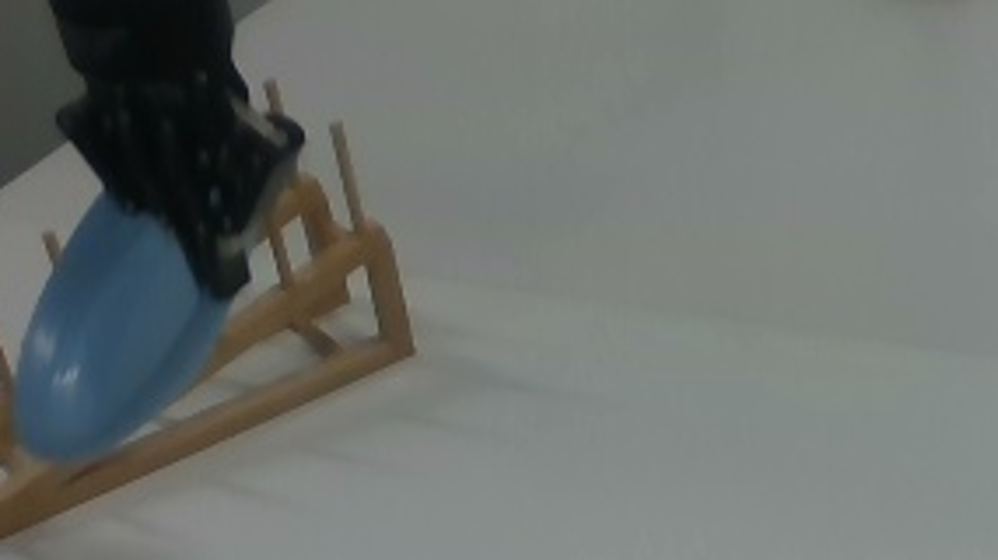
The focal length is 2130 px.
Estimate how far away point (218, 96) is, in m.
0.935
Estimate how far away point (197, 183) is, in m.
0.966
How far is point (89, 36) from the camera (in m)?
0.910
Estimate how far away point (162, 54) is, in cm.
91.3
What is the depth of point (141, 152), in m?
0.969
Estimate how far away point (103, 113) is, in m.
0.987
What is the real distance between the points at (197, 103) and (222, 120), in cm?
1.3
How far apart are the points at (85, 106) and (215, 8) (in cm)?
10.2
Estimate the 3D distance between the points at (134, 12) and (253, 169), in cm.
8.7
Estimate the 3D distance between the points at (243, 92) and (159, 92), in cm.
3.8
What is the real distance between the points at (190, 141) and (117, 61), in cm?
5.6
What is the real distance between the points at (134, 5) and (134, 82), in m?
0.036
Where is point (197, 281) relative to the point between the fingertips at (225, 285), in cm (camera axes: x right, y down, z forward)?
-1.2, -0.1, -0.9
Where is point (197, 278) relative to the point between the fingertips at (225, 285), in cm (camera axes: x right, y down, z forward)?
-1.1, -0.3, -1.1
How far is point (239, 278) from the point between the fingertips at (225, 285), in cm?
1.9
